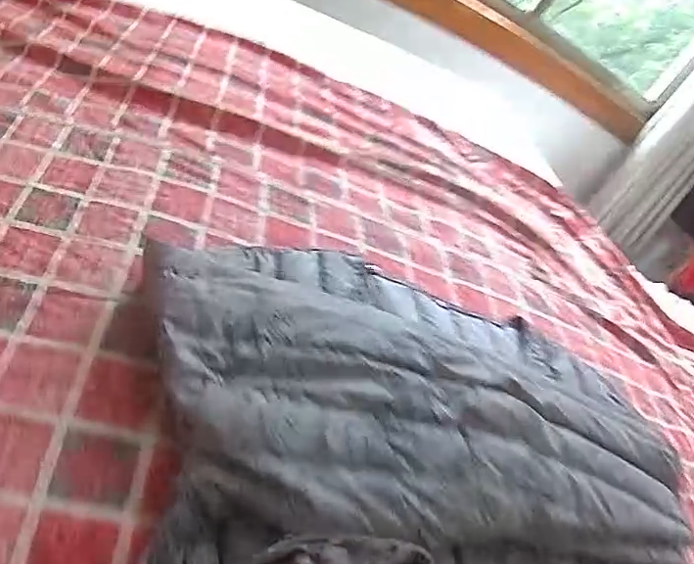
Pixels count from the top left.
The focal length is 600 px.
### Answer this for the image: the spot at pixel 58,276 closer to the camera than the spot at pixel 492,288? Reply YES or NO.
YES

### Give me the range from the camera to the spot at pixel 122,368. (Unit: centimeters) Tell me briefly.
About 33.8 centimetres.

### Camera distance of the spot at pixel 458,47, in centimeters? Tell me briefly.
201.5 centimetres or so.

